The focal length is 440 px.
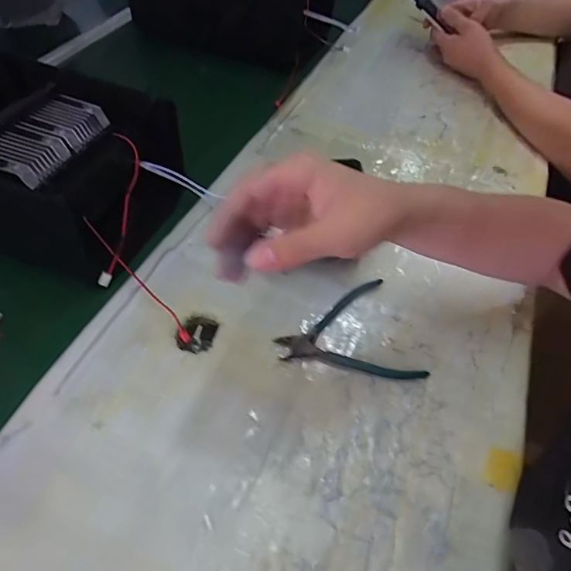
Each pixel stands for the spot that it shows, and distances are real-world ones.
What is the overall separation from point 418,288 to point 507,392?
13.9cm

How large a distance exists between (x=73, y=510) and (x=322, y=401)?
0.222 m

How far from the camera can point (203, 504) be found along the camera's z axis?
1.144ft

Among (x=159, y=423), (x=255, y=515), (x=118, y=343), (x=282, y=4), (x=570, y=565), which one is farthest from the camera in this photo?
(x=282, y=4)

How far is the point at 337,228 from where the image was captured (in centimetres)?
29.0

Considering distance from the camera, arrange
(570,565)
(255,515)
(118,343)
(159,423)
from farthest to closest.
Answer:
(118,343) > (159,423) > (255,515) > (570,565)

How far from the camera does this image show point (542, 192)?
0.639 meters

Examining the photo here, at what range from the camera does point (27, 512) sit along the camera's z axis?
0.333m

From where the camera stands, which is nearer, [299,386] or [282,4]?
[299,386]

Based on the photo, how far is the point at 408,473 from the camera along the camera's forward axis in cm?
37.5

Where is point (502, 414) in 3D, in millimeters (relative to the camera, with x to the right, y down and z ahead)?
(203, 121, 410)

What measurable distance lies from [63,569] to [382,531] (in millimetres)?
240

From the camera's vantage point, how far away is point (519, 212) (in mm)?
360

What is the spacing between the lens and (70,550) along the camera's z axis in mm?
323

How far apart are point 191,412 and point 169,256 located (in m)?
0.186

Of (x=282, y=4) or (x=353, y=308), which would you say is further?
(x=282, y=4)

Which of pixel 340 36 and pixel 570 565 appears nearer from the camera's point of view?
pixel 570 565

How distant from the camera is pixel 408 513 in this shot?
14.11 inches

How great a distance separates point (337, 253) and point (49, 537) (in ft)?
0.982

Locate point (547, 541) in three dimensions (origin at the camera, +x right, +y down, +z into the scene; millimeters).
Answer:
(168, 164, 281)

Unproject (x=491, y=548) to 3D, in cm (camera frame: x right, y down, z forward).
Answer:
(16.0, 20.4, 34.0)

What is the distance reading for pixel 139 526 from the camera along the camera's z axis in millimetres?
337

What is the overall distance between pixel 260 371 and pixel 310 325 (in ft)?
0.248
